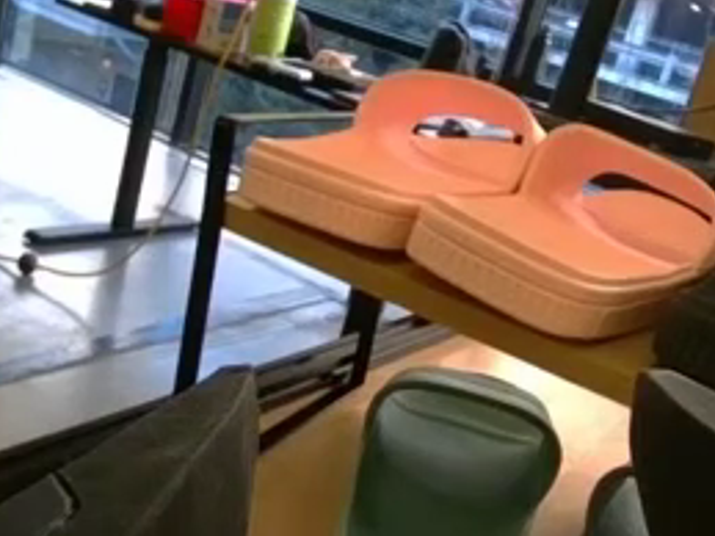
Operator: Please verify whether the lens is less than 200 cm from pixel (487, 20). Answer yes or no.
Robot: no
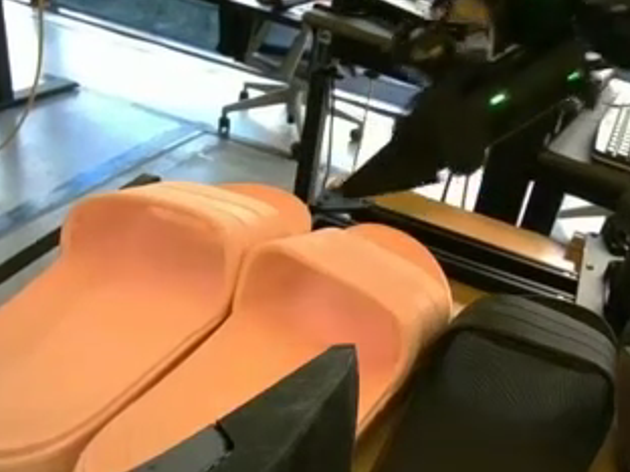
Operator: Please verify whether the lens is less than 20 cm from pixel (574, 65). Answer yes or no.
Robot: no
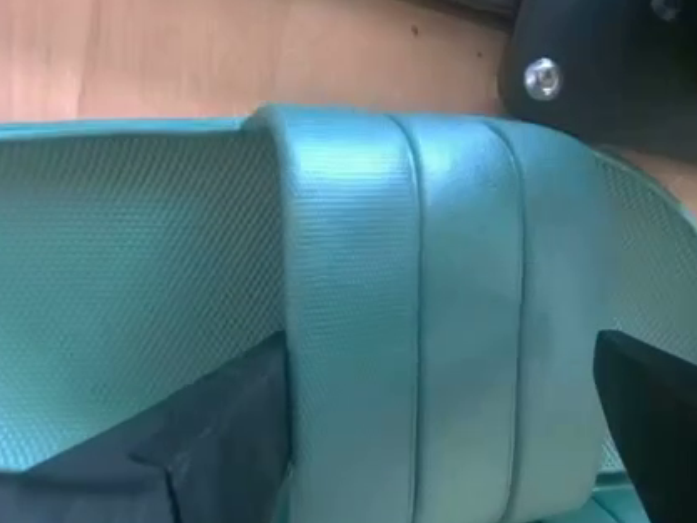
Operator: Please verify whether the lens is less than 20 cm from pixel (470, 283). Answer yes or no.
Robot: yes
